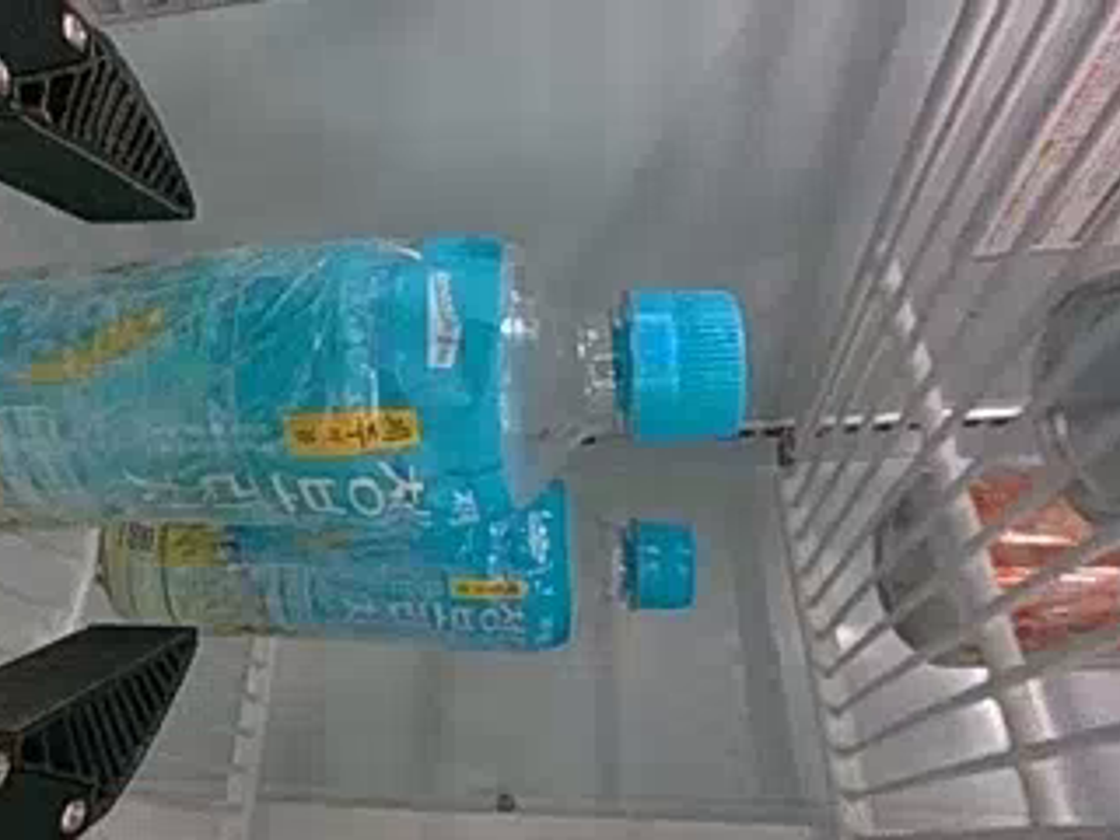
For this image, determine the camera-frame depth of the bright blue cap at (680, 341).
That's 14.3 cm.
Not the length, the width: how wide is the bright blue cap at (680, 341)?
Probably around 2.3 cm.
